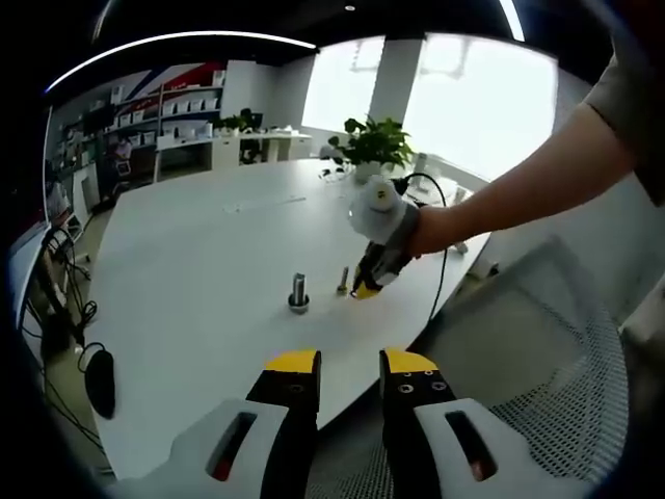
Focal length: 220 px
pixel (372, 224) distance from viewpoint - 26.2 centimeters.
range to pixel (259, 115) - 328.7 centimeters.
measured distance pixel (320, 345) to pixel (372, 224) - 19.1 centimeters.
pixel (346, 186) range from camera - 98.7 centimeters.
less depth (pixel (320, 345) vs pixel (452, 236)) - Pixel (452, 236).
camera depth of pixel (356, 217) - 27.1 centimeters.
depth reading for pixel (513, 271) - 28.2 centimeters.
